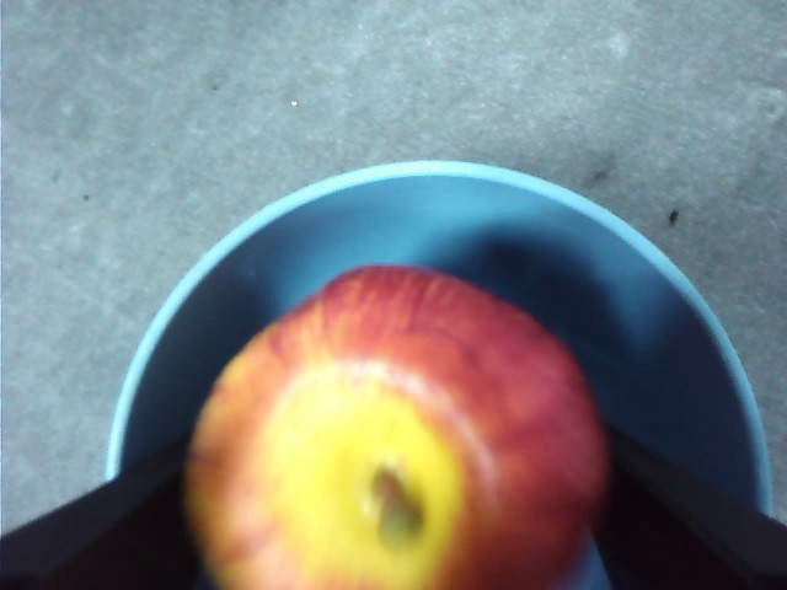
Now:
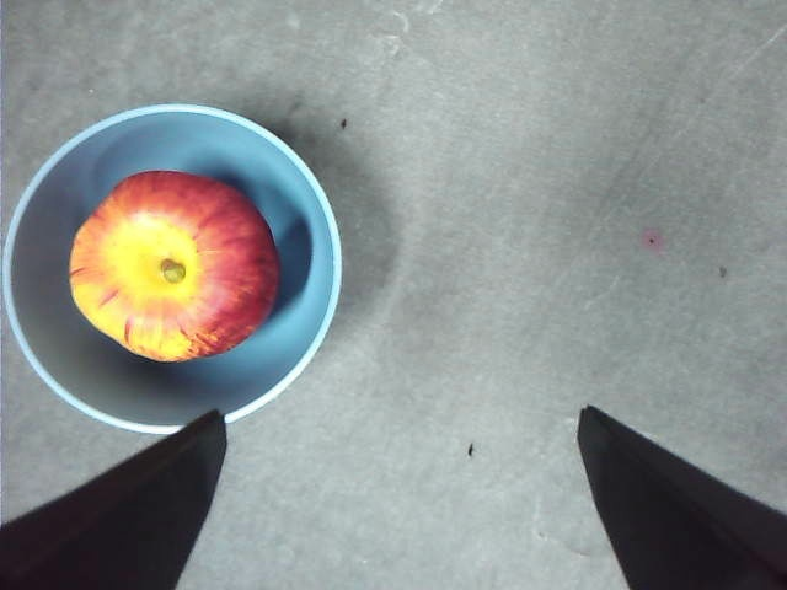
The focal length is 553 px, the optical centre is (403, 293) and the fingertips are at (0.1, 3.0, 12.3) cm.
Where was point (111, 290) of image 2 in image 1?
[263, 527]
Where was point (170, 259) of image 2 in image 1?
[395, 479]
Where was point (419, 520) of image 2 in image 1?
out of view
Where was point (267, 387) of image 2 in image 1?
out of view
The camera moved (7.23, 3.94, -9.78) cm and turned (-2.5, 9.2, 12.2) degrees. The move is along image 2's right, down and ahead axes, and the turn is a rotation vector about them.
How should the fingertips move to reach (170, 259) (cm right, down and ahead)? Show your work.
Match in image 1: (395, 479)
Lens distortion: small
Without the rotation = (395, 479) rotated by (2.5, -9.2, -12.2) degrees = (344, 461)
Parallax in y = 461 - 259 = 202 px
Pixels from centre = 461 - 293 = 168 px
Depth = (focal length * move down - pixels from centre * move ahead) / parallax = (553 * 3.94 - 168 * (-9.78)) / 202 = (2178.82 - (-1643.04)) / 202 = 3821.86 / 202 = 18.9 cm
Right of the camera = (x - centre x) * depth / focal length = (170 - 403) * 18.9 / 553 = -8.0 cm
Down from the camera = (y - centre y) * depth / focal length = (259 - 293) * 18.9 / 553 = -1.2 cm
From the fingertips = (right, down, depth) - fingertips = (-8.0, -1.2, 18.9) - (0.1, 3.0, 12.3) = (-8.1, -4.2, 6.6) cm
Is that point where the fingertips would close? no
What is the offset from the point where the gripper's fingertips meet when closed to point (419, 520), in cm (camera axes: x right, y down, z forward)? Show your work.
Match in image 1: out of view, so can't triangulate
Depth ≈ 25.3 cm
Right of the camera = (x - centre x) * depth / focal length = (419 - 403) * 25.3 / 553 = 0.7 cm
Down from the camera = (y - centre y) * depth / focal length = (520 - 293) * 25.3 / 553 = 10.4 cm
From the fingertips = (right, down, depth) - fingertips = (0.7, 10.4, 25.3) - (0.1, 3.0, 12.3) = (0.6, 7.4, 13.0) cm
Is that point where the fingertips would close? no
